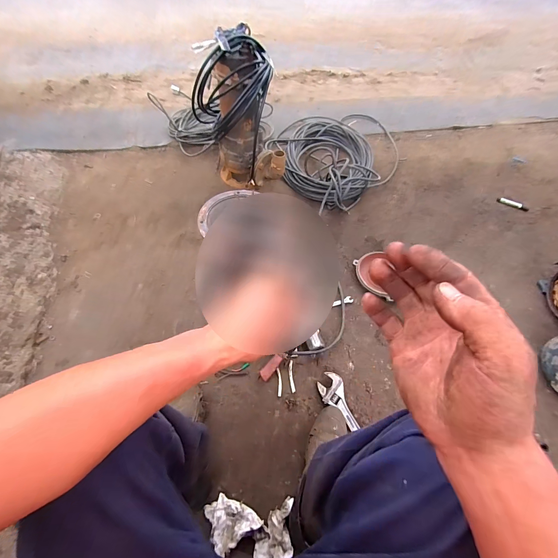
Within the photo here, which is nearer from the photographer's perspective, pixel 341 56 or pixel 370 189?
pixel 370 189

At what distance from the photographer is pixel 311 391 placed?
763 millimetres

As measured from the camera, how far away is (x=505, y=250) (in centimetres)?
108.2

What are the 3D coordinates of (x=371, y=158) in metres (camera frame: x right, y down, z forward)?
(0.404, -0.530, 1.236)

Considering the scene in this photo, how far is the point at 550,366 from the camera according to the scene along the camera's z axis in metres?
0.77

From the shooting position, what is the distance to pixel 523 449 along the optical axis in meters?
0.17

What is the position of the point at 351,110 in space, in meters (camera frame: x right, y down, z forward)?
(0.382, -0.891, 1.490)

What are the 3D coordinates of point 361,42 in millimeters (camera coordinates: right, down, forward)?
(596, -1714, 2038)

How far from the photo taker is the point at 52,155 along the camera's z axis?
1.15 m

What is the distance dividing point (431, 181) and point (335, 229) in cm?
57.3

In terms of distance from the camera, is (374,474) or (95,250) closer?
(374,474)

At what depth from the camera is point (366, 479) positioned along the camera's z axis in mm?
332

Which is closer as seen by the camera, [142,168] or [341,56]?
[142,168]

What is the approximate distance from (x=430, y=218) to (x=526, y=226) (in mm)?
403

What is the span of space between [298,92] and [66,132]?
1.18m

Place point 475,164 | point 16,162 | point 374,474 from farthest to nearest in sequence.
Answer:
point 475,164 > point 16,162 > point 374,474

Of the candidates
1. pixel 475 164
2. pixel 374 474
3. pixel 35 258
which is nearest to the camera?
pixel 374 474

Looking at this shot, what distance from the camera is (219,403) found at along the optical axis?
73.6 centimetres

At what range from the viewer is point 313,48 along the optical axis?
1.92m

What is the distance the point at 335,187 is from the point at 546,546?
3.254ft

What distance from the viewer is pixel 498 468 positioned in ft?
0.59

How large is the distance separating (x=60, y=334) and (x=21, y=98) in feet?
4.33

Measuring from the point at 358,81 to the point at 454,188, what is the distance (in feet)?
3.20
